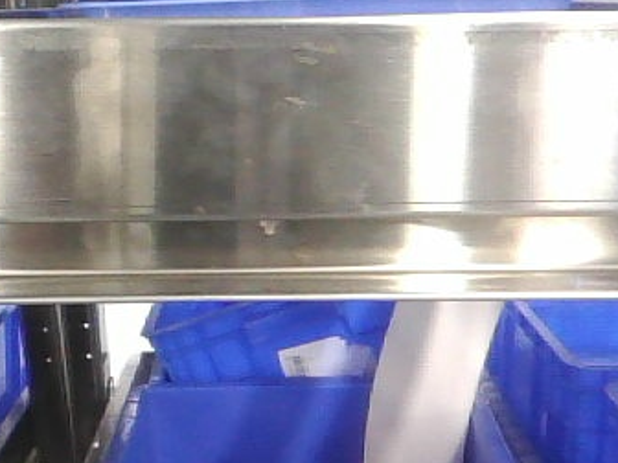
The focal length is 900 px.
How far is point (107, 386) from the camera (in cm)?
127.9
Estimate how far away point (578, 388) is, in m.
1.011
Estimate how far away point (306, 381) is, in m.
0.969
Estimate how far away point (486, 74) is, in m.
0.303
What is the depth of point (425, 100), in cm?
30.5
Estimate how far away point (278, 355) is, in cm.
97.4
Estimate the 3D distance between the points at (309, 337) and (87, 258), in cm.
62.2
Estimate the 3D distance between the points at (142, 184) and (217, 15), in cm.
25.8
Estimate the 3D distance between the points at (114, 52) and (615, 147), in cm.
17.4
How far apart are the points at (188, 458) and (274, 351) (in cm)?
14.4
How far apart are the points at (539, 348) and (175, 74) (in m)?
0.913
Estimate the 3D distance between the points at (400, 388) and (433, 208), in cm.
61.2
